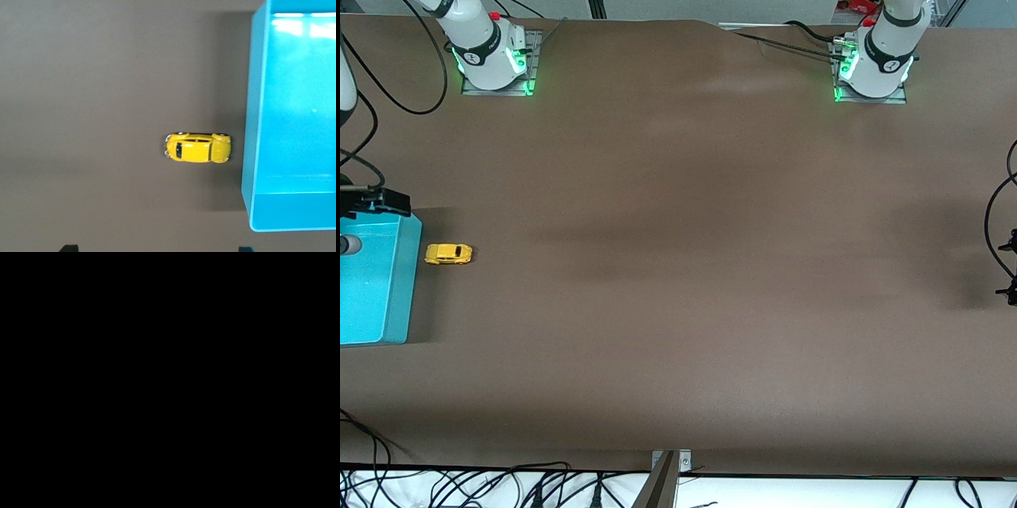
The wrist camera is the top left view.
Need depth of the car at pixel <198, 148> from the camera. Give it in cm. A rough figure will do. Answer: 43cm
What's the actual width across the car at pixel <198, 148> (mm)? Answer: 47mm
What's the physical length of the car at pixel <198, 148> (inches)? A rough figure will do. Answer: 4in
